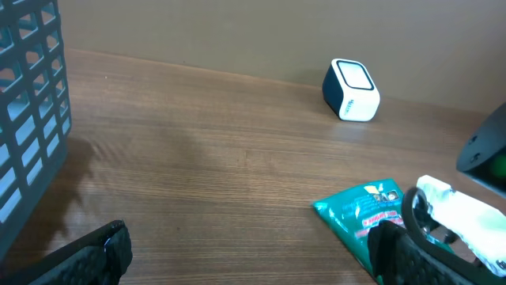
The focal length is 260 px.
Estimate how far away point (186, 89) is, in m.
0.501
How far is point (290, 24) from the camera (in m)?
0.555
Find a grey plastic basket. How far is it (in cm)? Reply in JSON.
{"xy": [34, 88], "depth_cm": 22.5}
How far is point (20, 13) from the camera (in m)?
0.194
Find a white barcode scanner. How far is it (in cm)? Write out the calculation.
Pixel: (350, 91)
Edges: (322, 87), (379, 93)
Apparent size = sqrt((379 - 322)**2 + (93 - 87)**2) = 57 px
Physical size ~ 11.9 cm
Depth = focal length * physical size / apparent size = 260 * 11.9 / 57 = 54.3 cm
